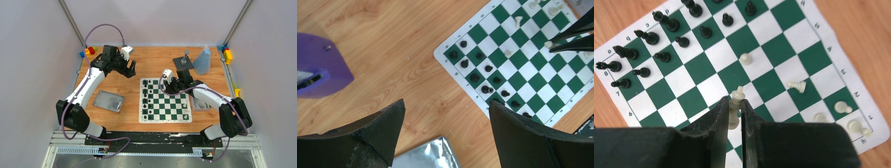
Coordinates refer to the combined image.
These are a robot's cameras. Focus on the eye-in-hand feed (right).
I'd like to know the width of the white pawn at (x=745, y=58).
(A) 37 millimeters (B) 17 millimeters
-> B
What's the depth to the white pawn at (x=745, y=58)?
(A) 78 millimeters (B) 213 millimeters (C) 129 millimeters
-> B
